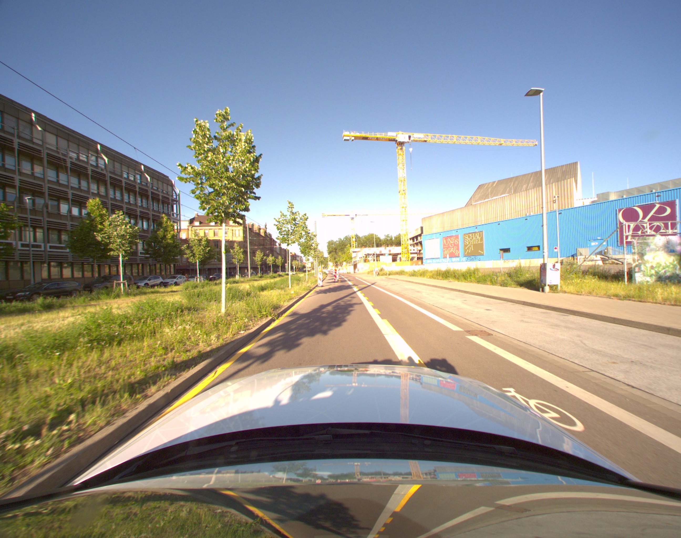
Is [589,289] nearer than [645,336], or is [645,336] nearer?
[645,336]

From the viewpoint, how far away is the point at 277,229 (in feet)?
58.2

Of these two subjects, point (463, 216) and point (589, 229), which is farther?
point (463, 216)

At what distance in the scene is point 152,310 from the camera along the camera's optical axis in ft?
24.3

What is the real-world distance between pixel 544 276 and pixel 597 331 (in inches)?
251

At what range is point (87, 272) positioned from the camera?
132ft

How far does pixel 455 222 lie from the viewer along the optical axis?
75.2m

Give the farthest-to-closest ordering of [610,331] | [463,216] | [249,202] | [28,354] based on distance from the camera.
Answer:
[463,216], [249,202], [610,331], [28,354]

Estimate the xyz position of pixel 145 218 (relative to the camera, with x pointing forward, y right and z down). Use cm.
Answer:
(4571, -3588, -873)

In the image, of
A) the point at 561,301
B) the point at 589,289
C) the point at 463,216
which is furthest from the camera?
the point at 463,216

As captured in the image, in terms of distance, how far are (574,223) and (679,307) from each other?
3623cm

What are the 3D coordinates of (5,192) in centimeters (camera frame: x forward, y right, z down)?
(2770, -3695, -807)

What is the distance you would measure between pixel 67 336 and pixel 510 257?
49.5 m

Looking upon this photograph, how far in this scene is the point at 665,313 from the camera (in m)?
6.13

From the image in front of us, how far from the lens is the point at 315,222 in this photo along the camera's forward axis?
44935 mm

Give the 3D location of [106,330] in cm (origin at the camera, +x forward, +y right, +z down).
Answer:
(478, -449, 117)

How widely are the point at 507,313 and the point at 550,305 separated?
1.48 meters

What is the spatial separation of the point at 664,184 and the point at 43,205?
75.9 m

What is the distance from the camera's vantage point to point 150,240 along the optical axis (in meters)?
37.2

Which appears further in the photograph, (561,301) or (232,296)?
(232,296)

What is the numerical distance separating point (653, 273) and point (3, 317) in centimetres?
2502

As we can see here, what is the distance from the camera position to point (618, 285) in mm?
10788

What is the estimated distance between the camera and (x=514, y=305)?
9.15 meters
